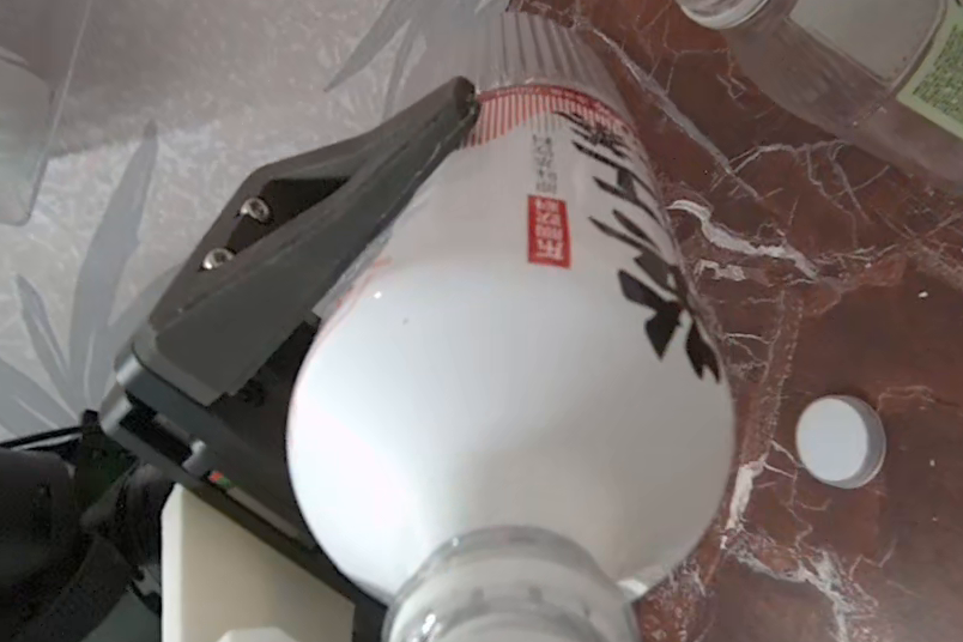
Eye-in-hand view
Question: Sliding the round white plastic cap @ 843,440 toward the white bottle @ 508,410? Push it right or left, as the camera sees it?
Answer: Left

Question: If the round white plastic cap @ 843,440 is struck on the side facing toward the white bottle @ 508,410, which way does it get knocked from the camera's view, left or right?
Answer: Right

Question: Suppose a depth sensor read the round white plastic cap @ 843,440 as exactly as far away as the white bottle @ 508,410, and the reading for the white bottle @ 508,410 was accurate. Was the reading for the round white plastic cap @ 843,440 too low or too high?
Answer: Too low

